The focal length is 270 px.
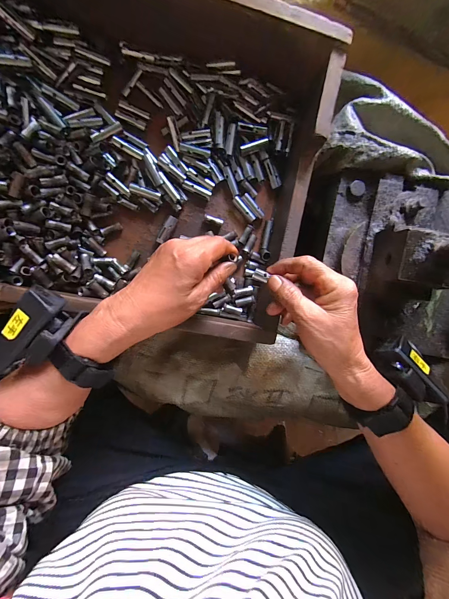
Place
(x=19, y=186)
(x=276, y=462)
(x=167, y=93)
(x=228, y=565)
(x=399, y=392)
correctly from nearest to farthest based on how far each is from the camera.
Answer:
(x=228, y=565) < (x=399, y=392) < (x=19, y=186) < (x=167, y=93) < (x=276, y=462)

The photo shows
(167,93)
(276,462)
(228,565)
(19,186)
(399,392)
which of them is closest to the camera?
(228,565)

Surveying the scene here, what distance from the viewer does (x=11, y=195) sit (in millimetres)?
276

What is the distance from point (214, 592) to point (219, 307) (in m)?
0.254

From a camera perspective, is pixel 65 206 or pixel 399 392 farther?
pixel 65 206

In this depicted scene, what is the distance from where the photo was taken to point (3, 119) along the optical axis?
26.5 centimetres

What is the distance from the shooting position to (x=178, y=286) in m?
0.227

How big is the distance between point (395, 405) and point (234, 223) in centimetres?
26.5

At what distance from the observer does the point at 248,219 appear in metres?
0.345

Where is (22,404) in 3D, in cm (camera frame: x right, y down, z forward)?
(-17.2, 8.9, 22.6)

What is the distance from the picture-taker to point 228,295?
0.349 meters

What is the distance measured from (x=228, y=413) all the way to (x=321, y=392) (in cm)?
13.9

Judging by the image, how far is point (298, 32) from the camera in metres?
0.285

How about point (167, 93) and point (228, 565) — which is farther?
point (167, 93)

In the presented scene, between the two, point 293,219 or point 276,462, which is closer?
point 293,219

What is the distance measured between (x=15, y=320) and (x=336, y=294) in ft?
0.890

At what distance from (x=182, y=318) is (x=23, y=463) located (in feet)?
0.592

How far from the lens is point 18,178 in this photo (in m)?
0.275

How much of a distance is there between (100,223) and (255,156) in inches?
8.41

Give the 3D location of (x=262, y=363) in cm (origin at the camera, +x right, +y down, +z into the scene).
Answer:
(5.1, 8.7, 36.1)

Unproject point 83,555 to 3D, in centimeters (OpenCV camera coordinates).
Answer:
(-11.7, 21.2, 22.0)

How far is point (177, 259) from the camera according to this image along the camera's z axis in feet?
0.752

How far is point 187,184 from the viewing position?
1.077ft
